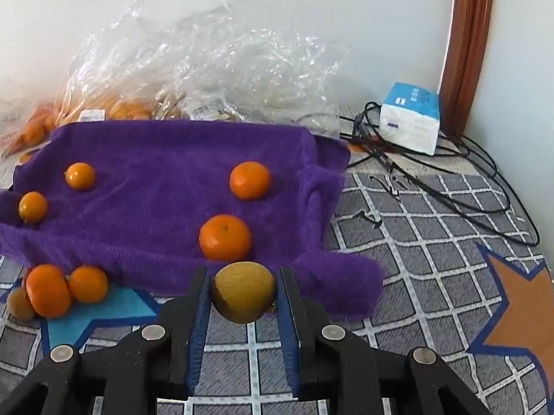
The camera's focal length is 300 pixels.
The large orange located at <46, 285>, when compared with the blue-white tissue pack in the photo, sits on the left.
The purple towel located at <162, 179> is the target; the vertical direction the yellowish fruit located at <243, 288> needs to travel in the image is up.
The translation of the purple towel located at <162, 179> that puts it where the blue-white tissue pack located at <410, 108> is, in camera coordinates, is 319 mm to the right, 103 mm up and 33 mm forward.
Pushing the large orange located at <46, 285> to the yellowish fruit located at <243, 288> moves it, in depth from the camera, closer
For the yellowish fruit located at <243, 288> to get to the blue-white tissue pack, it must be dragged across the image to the right.
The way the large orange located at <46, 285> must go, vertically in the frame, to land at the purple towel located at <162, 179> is up.
